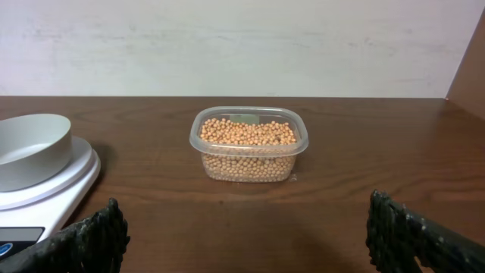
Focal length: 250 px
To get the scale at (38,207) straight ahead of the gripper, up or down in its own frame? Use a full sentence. In the end effector's frame, the vertical direction toward the scale at (38,207) is down.
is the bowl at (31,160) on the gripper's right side Nope.
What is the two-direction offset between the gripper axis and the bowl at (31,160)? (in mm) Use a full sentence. In the gripper's frame, pointing the fingers straight at the bowl at (31,160) calls for a shift of 230mm to the left and 64mm down.
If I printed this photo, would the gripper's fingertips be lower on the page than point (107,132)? Yep.
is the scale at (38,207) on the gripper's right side Nope.
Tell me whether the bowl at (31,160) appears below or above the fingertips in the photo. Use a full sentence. In the photo, the bowl at (31,160) is above the fingertips.
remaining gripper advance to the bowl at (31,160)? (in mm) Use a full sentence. Measured along the approach axis, the fingertips are short of the bowl at (31,160) by 158mm.
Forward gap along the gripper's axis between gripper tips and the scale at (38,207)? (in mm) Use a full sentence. The forward offset of the scale at (38,207) from the gripper's fingertips along the tool axis is 149mm.
